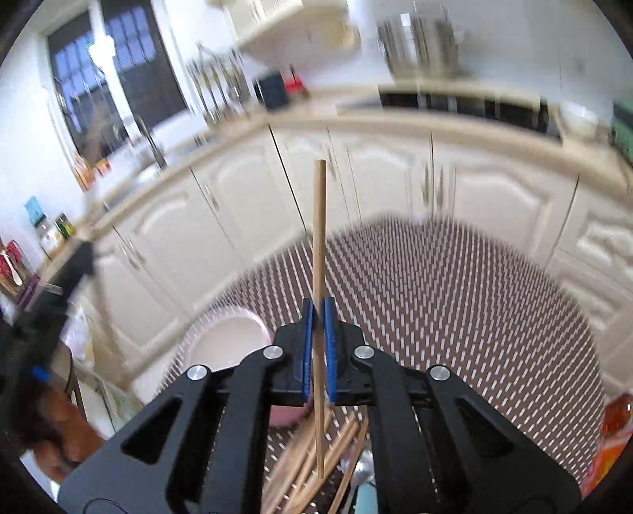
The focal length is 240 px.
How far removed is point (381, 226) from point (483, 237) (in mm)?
166

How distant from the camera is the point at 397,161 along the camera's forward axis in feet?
2.19

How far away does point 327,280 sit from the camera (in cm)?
32.2

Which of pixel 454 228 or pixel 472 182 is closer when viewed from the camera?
pixel 454 228

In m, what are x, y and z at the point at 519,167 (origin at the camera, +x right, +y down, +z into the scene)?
(0.451, -0.171, 0.386)

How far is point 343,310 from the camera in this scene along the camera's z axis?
0.28m

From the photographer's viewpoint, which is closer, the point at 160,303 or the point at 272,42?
the point at 160,303

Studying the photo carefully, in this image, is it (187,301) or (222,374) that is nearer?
(222,374)

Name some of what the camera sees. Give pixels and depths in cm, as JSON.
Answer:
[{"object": "patterned table", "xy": [455, 301], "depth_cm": 24.5}, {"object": "pink cup", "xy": [230, 344], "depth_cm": 17.0}]

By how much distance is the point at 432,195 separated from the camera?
64.0 cm

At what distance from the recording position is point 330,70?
1.20 m

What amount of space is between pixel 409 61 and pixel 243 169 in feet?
2.72

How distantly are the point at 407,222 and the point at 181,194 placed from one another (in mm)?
904

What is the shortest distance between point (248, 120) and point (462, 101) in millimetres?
1105

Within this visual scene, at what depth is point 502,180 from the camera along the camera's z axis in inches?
17.41

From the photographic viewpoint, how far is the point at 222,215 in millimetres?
1063

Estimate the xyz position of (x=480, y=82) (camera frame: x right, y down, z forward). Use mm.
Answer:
(585, -582, 585)

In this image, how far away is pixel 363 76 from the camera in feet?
3.58
